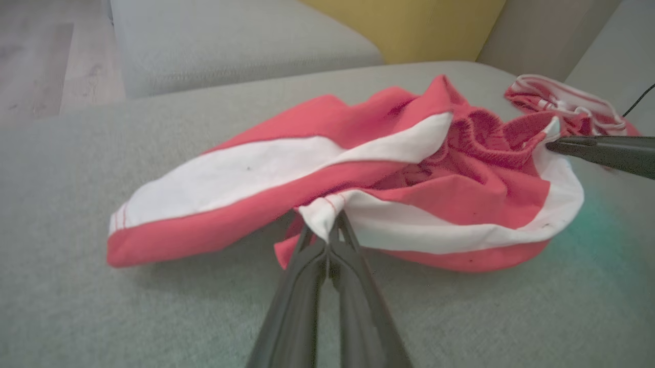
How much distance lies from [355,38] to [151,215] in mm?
656

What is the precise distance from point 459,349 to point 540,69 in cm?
84.1

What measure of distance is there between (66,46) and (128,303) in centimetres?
179.3

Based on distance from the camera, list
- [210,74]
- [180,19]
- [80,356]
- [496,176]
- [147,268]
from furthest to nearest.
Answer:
[180,19]
[210,74]
[496,176]
[147,268]
[80,356]

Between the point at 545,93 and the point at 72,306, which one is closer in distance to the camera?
the point at 72,306

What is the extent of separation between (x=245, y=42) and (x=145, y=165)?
0.393 metres

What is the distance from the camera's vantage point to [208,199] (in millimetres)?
120

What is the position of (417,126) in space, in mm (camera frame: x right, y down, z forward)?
(52, -39, 143)

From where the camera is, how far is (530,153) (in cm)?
19.2

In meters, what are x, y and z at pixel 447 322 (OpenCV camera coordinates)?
(0.068, 0.073, 0.139)

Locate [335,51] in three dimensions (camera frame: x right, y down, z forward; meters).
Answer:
(0.019, -0.313, 0.540)

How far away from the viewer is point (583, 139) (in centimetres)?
18.1

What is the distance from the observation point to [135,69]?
0.413 m

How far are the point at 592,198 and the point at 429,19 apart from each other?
0.527m

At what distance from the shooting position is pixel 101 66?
3.506 ft

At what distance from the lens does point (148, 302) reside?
0.403ft

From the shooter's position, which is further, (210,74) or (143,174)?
(210,74)

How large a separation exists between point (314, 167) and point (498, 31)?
88.0 cm

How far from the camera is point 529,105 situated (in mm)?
340

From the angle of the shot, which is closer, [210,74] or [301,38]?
[210,74]

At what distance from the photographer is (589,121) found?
298 millimetres

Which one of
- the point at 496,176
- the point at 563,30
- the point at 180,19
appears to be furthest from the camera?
the point at 563,30

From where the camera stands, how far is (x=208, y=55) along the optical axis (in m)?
0.429
